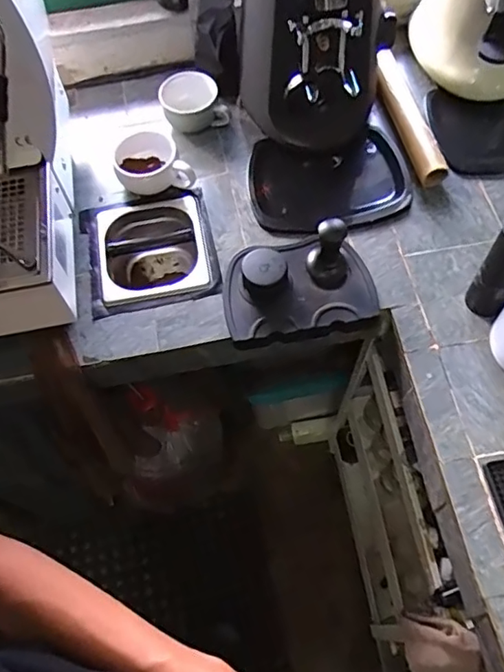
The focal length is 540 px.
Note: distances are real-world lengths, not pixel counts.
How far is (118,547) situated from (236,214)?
98.1 cm

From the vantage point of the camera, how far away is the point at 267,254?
74.8 centimetres

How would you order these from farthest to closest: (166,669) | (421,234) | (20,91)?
1. (421,234)
2. (20,91)
3. (166,669)

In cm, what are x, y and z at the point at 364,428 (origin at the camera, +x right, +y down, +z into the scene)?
(24.7, 20.6, 119.6)

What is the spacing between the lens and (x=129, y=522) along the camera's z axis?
4.620ft

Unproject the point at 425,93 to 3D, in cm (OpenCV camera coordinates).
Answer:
(29.5, -41.2, 94.5)

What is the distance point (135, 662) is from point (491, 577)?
38.5cm

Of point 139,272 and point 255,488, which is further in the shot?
point 255,488

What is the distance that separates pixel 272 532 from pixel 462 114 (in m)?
1.089

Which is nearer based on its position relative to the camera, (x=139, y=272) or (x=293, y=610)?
(x=139, y=272)

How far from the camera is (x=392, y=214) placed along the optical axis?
821 millimetres

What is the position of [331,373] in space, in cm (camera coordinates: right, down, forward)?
(18.4, 8.7, 125.6)

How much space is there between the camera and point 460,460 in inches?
25.28

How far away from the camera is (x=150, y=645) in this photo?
449 millimetres

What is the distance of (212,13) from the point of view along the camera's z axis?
0.831 m

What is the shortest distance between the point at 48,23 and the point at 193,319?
0.571 metres

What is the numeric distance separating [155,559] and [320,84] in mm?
1188

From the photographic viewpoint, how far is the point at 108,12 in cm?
94.9

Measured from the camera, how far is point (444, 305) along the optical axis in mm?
741

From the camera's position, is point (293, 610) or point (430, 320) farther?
point (293, 610)

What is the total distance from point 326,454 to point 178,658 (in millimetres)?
1124

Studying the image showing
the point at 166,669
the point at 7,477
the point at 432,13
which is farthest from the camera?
the point at 7,477

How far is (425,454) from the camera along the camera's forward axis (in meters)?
0.683
